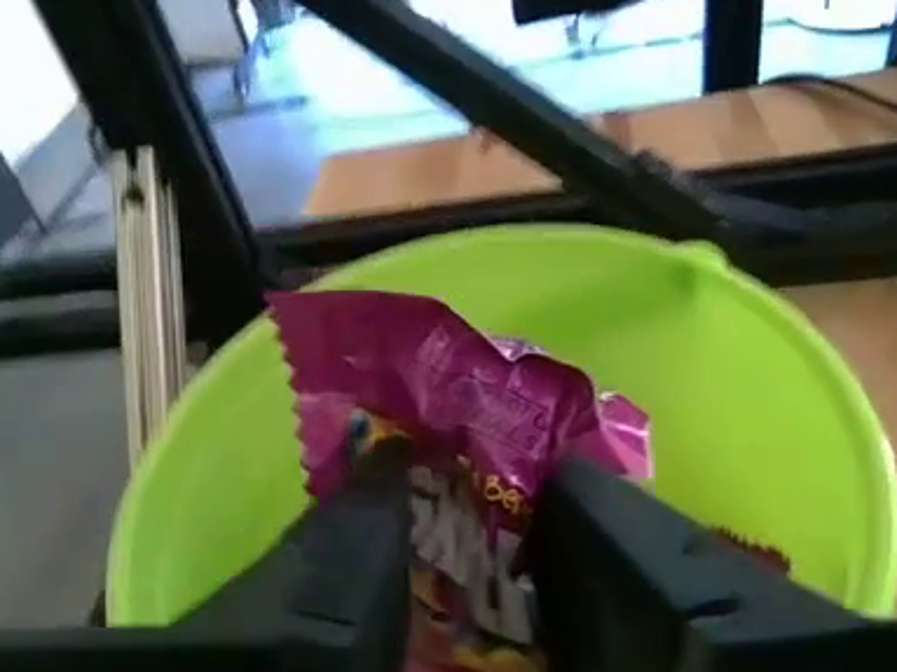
Judging sizes from this photo as if everything were the same distance away, would you overestimate or underestimate the size of the purple packet seen at (450,422) relative to the green pail seen at (769,361)?
Answer:
overestimate
Sorting objects by depth in ascending order, with depth measured from the camera, which comes last, the green pail seen at (769,361) or the purple packet seen at (450,422)?
Answer:
the green pail
Seen from the camera, which direction should I sweep my arm to get from the green pail seen at (769,361) over to the purple packet seen at (450,422): left or right?
Answer:
left
Along the image's horizontal, which way should someone push the green pail seen at (769,361) to move it toward the purple packet seen at (450,422), right or left?
Answer:
left
